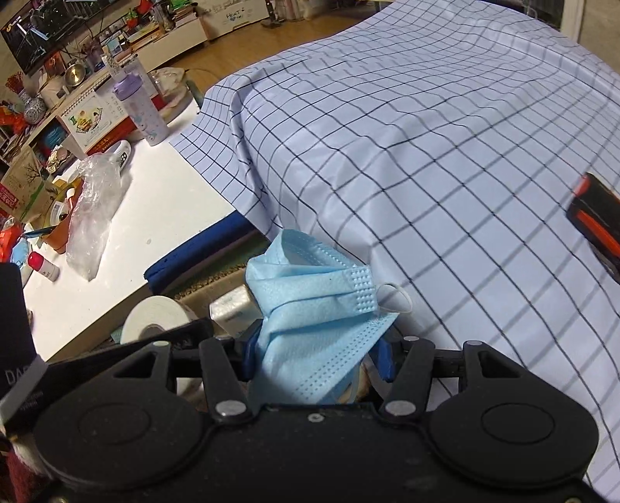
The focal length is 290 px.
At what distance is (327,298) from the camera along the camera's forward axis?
0.383 ft

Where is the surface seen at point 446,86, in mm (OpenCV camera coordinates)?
(188, -249, 340)

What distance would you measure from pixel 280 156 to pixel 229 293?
0.575 feet

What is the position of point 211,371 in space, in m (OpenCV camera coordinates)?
(-0.030, 0.032, 0.073)

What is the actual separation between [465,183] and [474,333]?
0.460 ft

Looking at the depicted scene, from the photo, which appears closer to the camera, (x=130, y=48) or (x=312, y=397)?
(x=312, y=397)

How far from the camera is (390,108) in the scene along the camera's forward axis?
0.32m

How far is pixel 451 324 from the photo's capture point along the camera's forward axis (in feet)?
0.66

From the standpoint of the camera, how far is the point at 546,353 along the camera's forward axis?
0.546 feet

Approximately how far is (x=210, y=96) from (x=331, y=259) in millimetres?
578

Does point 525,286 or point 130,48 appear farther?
point 130,48

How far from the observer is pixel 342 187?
27.7 cm

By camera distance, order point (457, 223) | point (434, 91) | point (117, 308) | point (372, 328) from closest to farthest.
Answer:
point (372, 328) → point (457, 223) → point (434, 91) → point (117, 308)

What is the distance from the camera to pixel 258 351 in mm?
111

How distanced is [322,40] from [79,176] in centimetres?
66.8

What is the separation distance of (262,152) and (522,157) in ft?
1.07

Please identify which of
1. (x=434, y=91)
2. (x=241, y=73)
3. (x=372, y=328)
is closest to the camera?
(x=372, y=328)

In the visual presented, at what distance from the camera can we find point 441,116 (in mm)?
296

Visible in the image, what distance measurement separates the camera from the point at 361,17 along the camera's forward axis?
5.318ft

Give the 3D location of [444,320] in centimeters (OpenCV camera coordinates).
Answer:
(9.7, 4.9, 20.3)

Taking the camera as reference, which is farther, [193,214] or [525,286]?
[193,214]

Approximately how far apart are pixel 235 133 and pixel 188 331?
352 millimetres

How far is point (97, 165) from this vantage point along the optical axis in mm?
448
